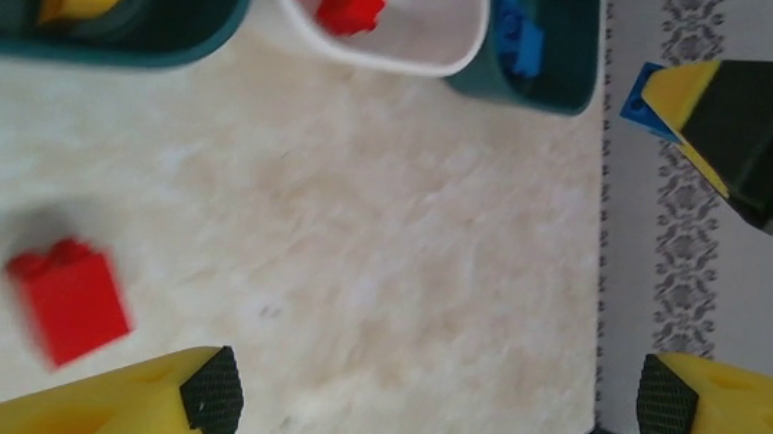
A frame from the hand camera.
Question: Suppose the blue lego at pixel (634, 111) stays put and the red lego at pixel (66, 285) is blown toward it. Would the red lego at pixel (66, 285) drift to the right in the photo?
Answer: Yes.

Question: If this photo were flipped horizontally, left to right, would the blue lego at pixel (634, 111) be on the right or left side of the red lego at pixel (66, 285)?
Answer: Left.

